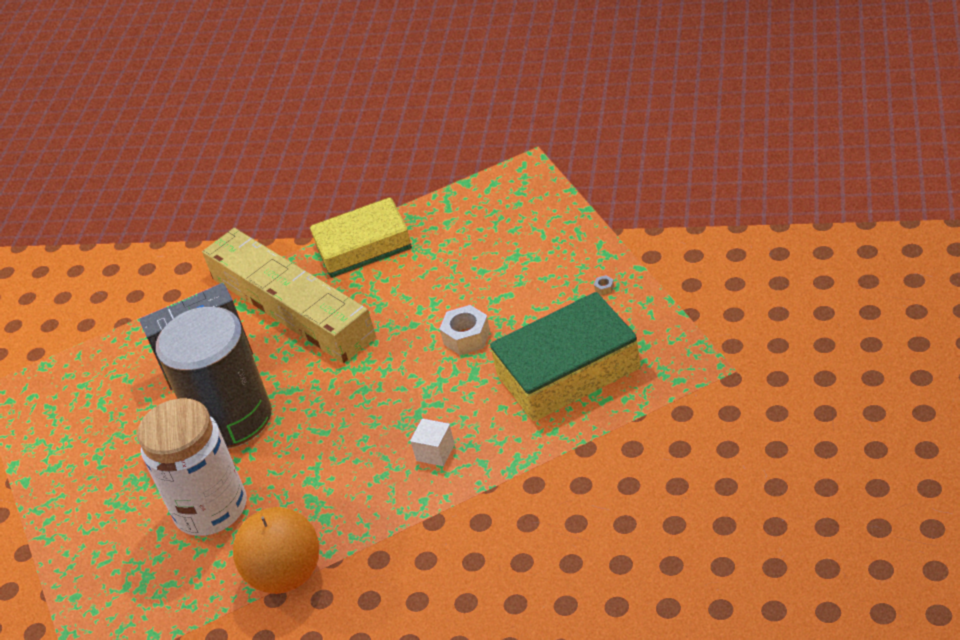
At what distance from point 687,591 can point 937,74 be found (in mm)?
1878

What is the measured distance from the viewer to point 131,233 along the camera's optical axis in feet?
9.377

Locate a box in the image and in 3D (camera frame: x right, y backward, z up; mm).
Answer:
(290, 295), at (-176, -1426, 23)

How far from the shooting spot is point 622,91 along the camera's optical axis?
9.569ft

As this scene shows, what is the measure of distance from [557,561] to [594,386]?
0.589 feet

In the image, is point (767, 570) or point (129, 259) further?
point (129, 259)

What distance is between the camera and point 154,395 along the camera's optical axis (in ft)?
4.648

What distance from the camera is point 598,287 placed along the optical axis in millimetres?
1408

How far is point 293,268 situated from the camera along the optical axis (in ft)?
4.768

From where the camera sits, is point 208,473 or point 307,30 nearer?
point 208,473

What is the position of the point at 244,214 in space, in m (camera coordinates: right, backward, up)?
(-0.435, -2.842, 0.195)

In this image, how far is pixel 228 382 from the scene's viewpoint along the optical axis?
1.299 meters

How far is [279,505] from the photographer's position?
129.6 cm

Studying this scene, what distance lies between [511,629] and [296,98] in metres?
2.067

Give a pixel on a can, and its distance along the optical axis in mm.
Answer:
(216, 371), 1286 mm

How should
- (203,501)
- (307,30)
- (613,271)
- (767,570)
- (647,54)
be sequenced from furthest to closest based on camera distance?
(307,30) > (647,54) > (613,271) > (203,501) > (767,570)

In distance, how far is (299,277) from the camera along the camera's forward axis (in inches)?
56.79

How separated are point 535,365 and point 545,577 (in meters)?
0.194

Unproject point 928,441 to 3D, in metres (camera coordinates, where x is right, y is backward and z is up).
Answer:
(0.358, -1.230, -0.097)
